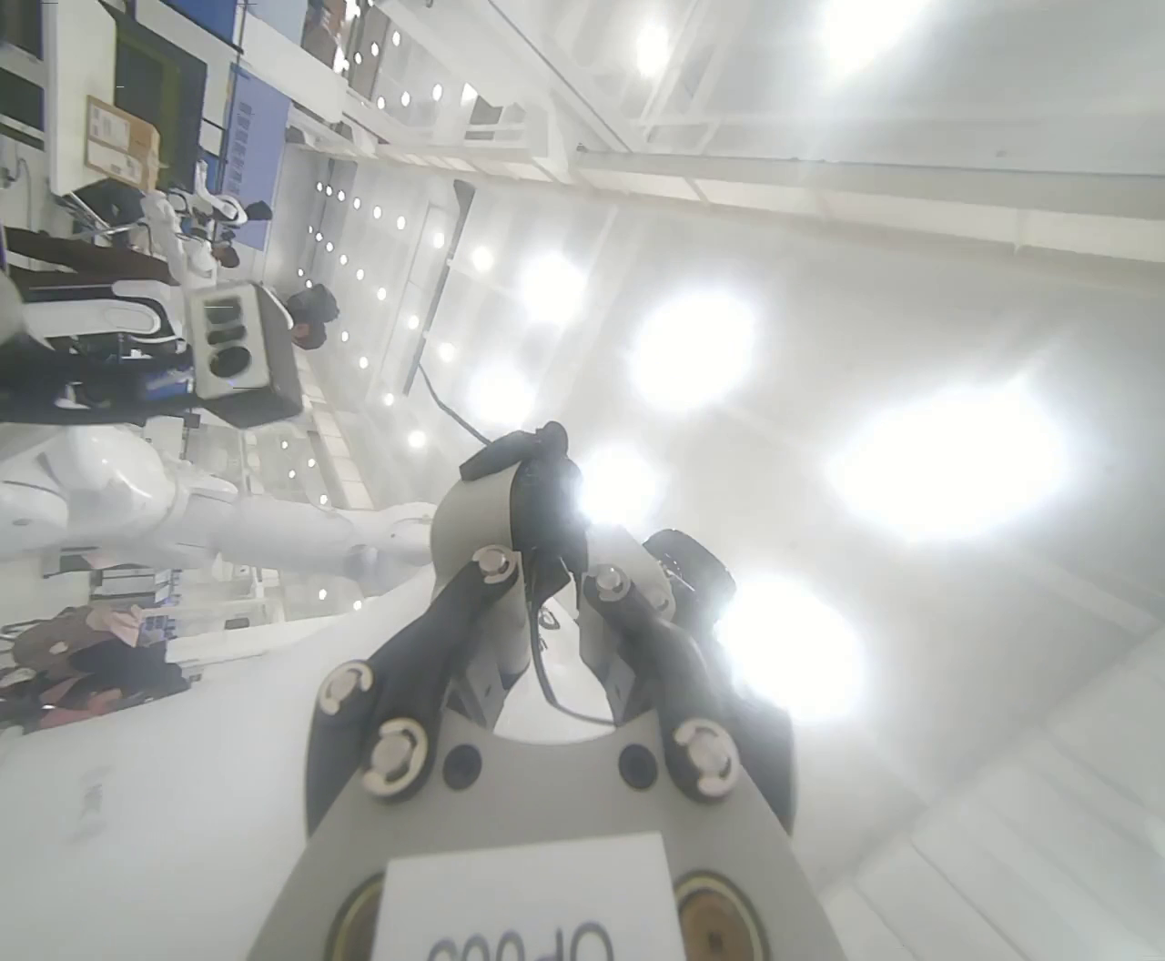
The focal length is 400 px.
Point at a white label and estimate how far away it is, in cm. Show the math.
Location: (596, 899)
Edges: (382, 897), (673, 897)
Size in the image = 673 - 382 = 291 px
Physical size ~ 3.4 cm
Distance from the camera = focal length * physical size / size in the image = 400 * 3.4 / 291 = 4.7 cm
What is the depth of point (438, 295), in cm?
599.0
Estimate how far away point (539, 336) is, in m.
5.254
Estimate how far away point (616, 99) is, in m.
4.398
